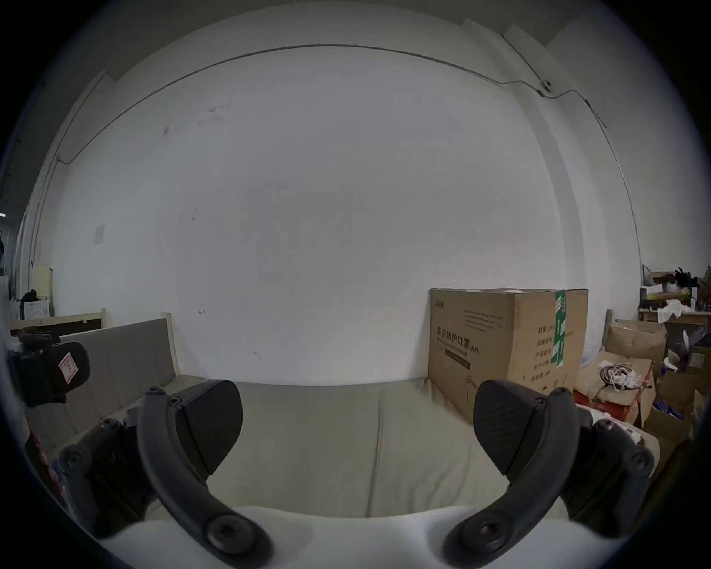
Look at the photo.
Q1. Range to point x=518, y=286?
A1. 110.4cm

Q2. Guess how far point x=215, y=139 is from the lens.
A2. 96.0cm

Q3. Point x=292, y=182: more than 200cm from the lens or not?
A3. no

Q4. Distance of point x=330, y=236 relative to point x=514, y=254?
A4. 115.7cm

